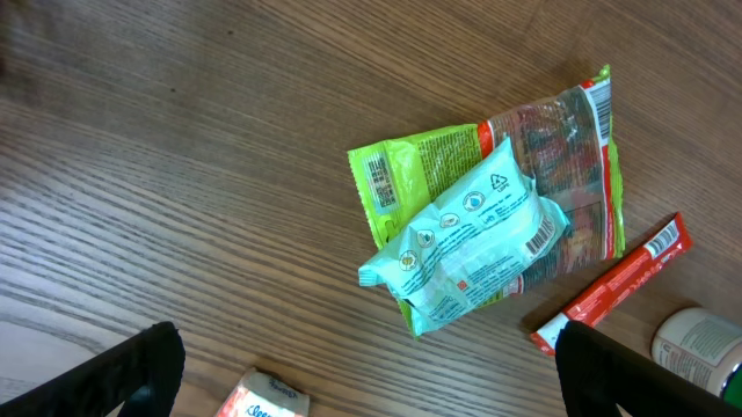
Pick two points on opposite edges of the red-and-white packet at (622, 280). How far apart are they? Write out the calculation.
True span ≈ 15.0 cm
Opposite edges: (540, 348), (685, 229)
Span in pixels = √((685 - 540)² + (348 - 229)²) = 188 px
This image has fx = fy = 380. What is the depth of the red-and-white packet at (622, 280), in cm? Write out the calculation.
Distance from the camera = focal length · true span / span in pixels = 380 · 15.0 / 188 = 30.3 cm
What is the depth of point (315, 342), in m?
0.27
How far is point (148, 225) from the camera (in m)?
0.23
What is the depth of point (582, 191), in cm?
24.5
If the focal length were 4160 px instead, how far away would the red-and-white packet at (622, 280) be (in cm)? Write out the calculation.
Distance from the camera = focal length · true span / span in pixels = 4160 · 15.0 / 188 = 331.9 cm
